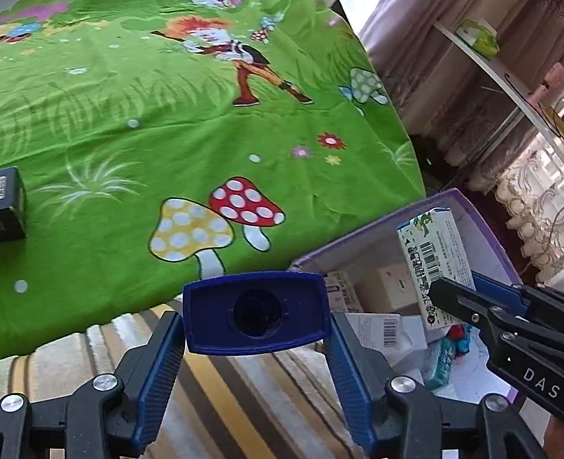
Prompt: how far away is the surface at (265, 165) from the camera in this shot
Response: 31.1 cm

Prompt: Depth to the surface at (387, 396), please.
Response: 7.3 cm

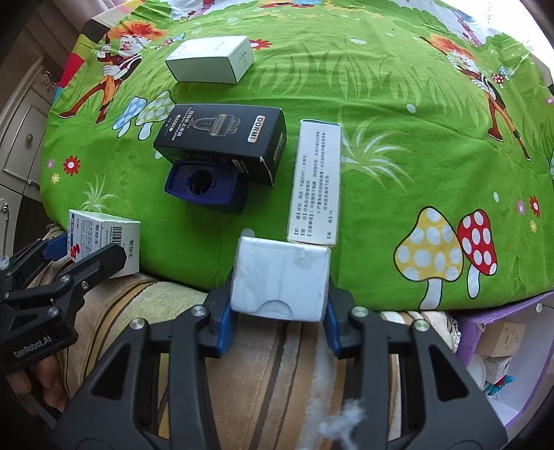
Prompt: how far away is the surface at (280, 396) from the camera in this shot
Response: 6.6 cm

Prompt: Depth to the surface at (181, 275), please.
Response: 13.9 cm

